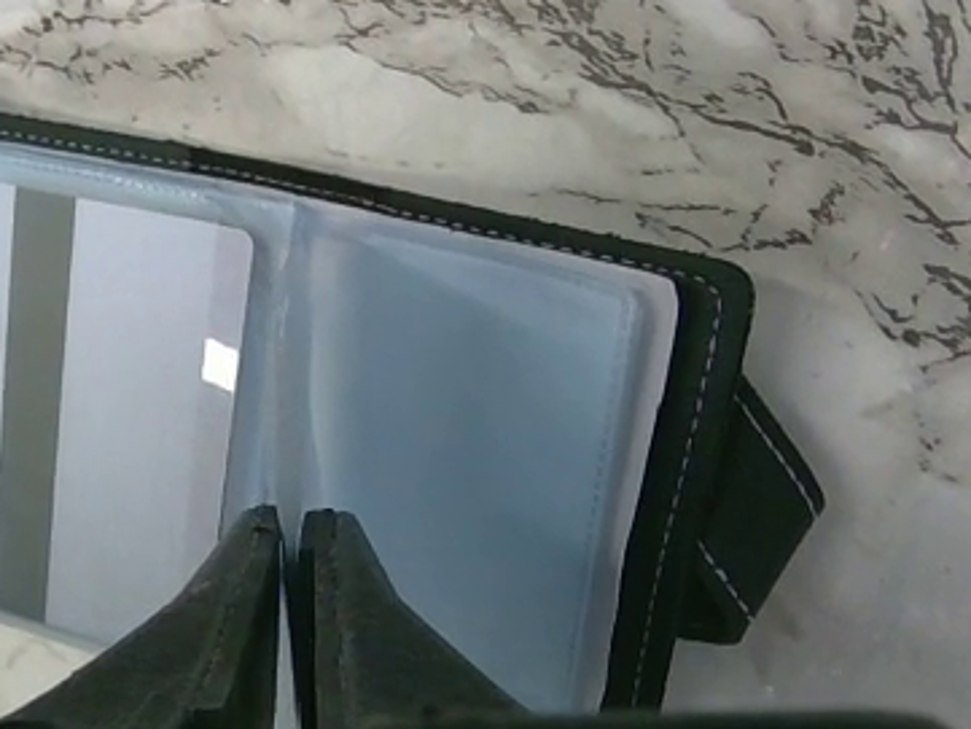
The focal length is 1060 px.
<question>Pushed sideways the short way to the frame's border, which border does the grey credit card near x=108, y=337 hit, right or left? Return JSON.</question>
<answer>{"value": "left"}</answer>
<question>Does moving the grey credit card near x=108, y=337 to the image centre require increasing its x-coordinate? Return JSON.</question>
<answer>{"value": "yes"}</answer>
